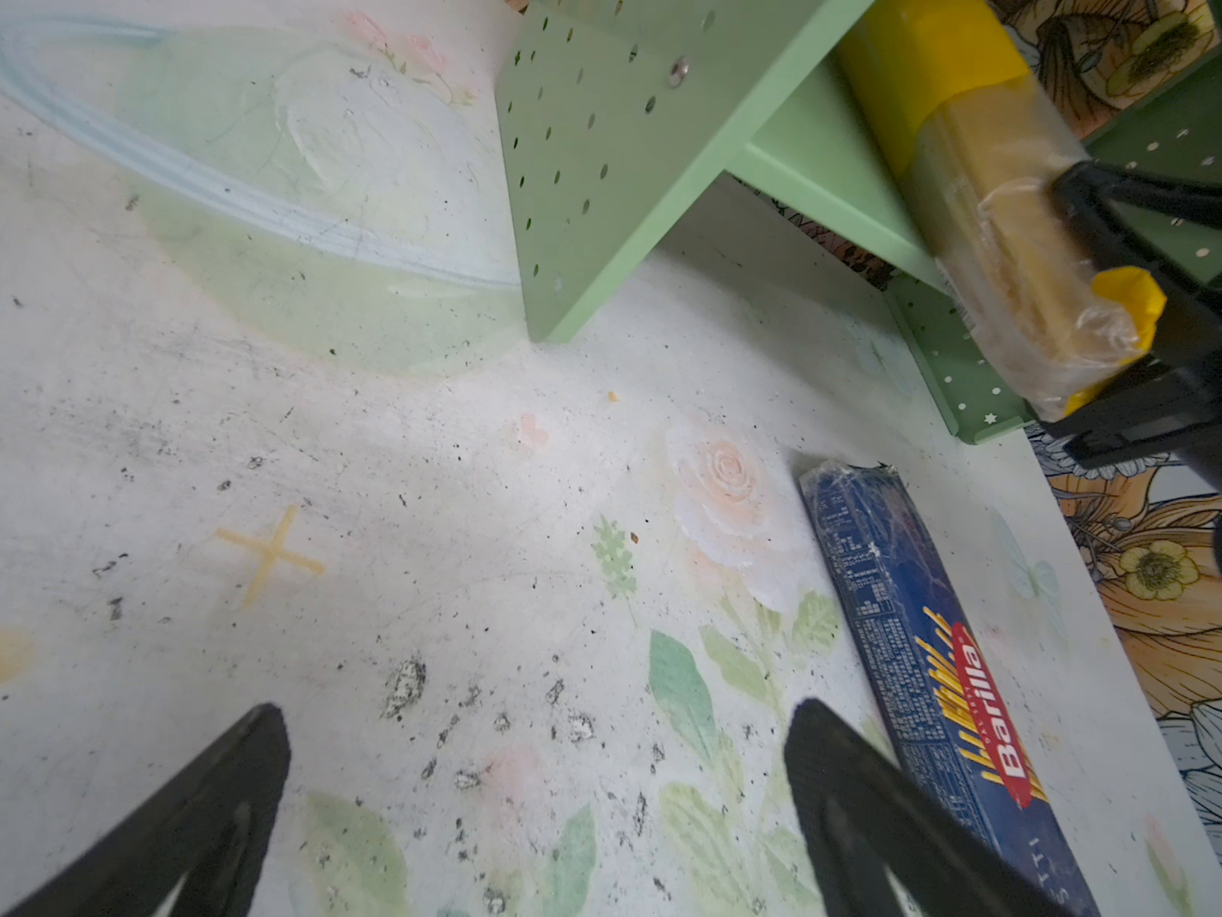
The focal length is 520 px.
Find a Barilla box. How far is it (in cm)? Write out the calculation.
Location: (948, 720)
Edges: (885, 724), (991, 676)
Size in the image = sqrt((991 - 885)**2 + (724 - 676)**2) = 116 px
Actual size ~ 6.3 cm
Distance = focal length * actual size / size in the image = 520 * 6.3 / 116 = 28.2 cm
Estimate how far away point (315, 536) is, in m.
0.174
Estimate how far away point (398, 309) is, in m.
0.229
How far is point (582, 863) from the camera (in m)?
0.176
